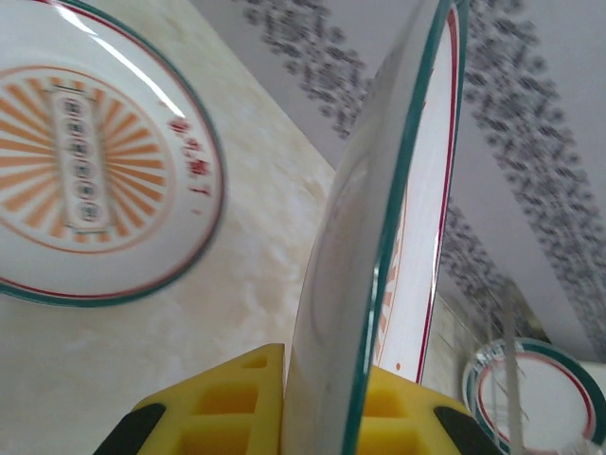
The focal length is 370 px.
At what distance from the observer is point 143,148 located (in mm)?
279

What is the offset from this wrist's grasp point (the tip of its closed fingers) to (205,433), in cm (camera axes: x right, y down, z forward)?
(-1.5, -0.2, -3.5)

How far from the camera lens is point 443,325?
60.0 centimetres

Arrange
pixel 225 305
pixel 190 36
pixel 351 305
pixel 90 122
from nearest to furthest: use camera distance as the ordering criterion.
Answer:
pixel 351 305
pixel 90 122
pixel 225 305
pixel 190 36

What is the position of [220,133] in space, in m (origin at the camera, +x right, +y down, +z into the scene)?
(-0.070, -0.089, 0.342)

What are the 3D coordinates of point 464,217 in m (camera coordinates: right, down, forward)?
(0.217, -0.017, 0.480)

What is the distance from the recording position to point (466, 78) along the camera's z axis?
34.6 centimetres

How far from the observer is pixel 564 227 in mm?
451

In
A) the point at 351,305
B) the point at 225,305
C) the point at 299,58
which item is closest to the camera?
the point at 351,305

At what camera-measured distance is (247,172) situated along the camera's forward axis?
0.356 m

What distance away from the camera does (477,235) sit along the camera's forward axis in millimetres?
498

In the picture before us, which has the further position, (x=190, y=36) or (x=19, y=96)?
(x=190, y=36)

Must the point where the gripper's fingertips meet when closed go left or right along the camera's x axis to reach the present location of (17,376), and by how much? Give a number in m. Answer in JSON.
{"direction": "left", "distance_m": 0.146}

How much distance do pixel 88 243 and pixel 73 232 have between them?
1.1 cm

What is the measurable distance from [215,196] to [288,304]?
122mm

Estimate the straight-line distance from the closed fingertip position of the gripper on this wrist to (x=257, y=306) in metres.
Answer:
0.235

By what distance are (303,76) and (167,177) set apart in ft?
0.614

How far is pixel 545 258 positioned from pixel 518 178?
155 mm

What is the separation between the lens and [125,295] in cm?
24.1

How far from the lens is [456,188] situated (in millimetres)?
446

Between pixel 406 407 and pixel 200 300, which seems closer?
pixel 406 407

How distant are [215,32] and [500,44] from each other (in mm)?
264

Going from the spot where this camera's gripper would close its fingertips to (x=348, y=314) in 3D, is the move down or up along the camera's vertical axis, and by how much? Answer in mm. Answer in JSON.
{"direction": "up", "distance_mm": 23}

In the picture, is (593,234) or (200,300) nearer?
(200,300)

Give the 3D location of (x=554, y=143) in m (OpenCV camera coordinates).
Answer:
(0.261, -0.088, 0.373)

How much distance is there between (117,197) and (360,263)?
243 mm

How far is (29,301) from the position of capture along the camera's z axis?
20.4 centimetres
